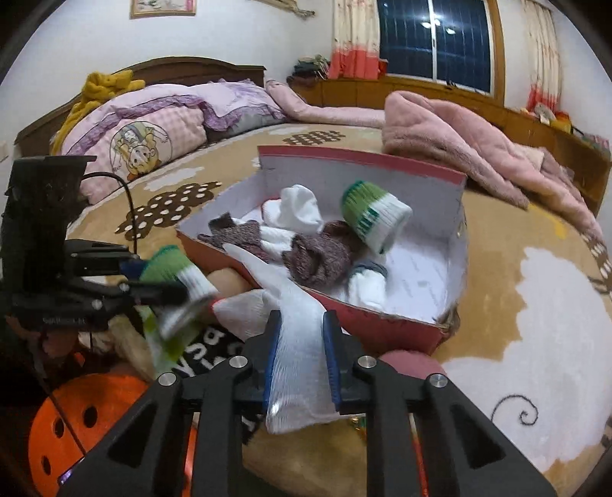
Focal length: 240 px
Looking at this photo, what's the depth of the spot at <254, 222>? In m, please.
0.234 m
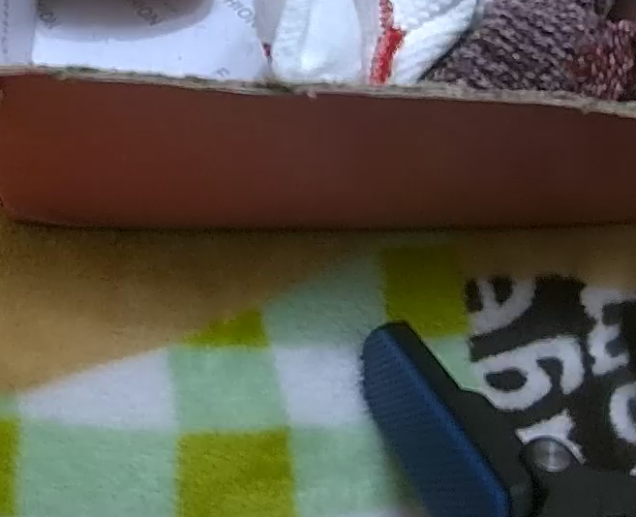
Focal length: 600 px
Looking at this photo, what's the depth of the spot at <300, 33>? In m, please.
0.103 m
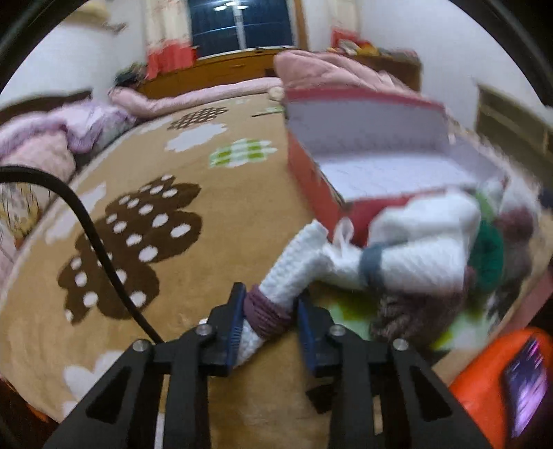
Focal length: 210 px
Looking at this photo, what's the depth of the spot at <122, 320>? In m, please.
0.128 m
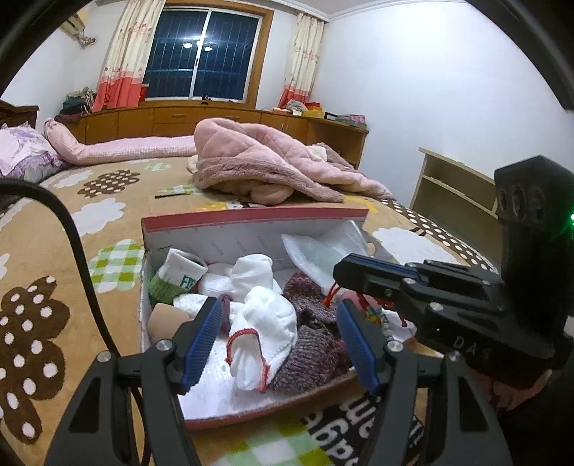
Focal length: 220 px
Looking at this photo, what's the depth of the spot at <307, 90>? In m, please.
2.323 m
